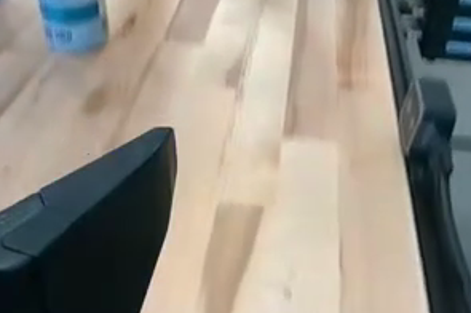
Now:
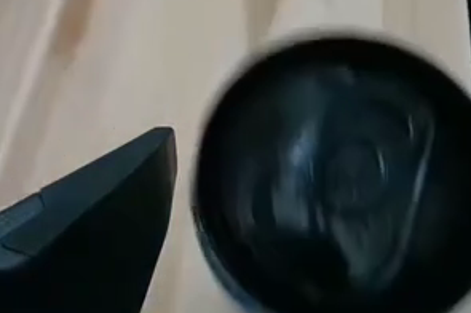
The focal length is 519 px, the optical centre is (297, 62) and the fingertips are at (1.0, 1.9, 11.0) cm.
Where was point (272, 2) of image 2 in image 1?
[230, 299]
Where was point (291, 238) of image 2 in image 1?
out of view
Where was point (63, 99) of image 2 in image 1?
out of view
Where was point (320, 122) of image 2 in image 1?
out of view
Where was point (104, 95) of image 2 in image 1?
out of view
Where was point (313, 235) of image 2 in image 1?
out of view
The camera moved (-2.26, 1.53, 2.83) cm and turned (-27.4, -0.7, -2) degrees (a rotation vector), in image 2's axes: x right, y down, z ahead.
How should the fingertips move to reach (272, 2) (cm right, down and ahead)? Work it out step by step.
Match in image 1: (230, 299)
Lens distortion: small
Corrected for the turn = (230, 299) rotated by (27.4, 0.7, 2) degrees = (239, 34)
Disparity in x = 239 - 272 = -33 px
Pixels from centre = 239 - 297 = -58 px
Depth = (focal length · move right - pixels from centre · move ahead) / disparity = (519 · (-2.26) - (-58) · 2.83) / (-33) = (-1172.94 - (-164.14)) / (-33) = -1008.8 / (-33) = 30.6 cm
Right of the camera = (x - centre x) · depth / focal length = (272 - 297) · 30.6 / 519 = -1.5 cm
Down from the camera = (y - centre y) · depth / focal length = (2 - 62) · 30.6 / 519 = -3.5 cm
From the fingertips = (right, down, depth) - fingertips = (-1.5, -3.5, 30.6) - (1.0, 1.9, 11.0) = (-2.5, -5.4, 19.6) cm
Between the fingers? no
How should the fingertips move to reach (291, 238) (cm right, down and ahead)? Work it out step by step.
Match in image 1: out of view, so can't triangulate
Depth ≈ 11.3 cm
Right of the camera = (x - centre x) · depth / focal length = (291 - 297) · 11.3 / 519 = -0.1 cm
Down from the camera = (y - centre y) · depth / focal length = (238 - 62) · 11.3 / 519 = 3.8 cm
From the fingertips = (right, down, depth) - fingertips = (-0.1, 3.8, 11.3) - (1.0, 1.9, 11.0) = (-1.1, 1.9, 0.3) cm
Between the fingers? no
